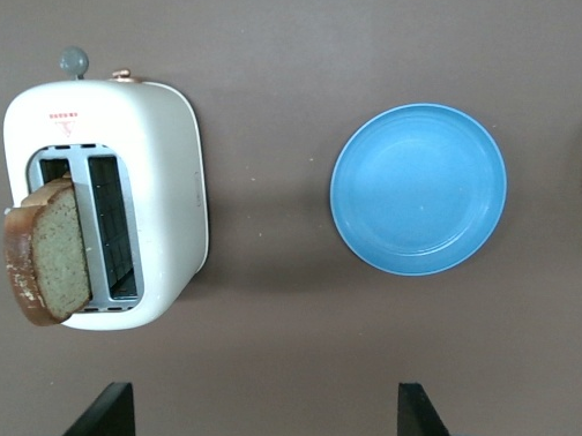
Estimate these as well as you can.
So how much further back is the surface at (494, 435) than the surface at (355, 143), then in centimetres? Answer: 10.5
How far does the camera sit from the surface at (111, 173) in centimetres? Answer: 40.6
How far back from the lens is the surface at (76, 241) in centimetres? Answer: 38.6
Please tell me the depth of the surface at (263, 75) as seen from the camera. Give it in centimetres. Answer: 50.4
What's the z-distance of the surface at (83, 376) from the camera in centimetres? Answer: 61.2
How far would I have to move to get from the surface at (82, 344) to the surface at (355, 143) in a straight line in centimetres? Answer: 44.5
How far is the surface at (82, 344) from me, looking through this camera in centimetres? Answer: 60.0
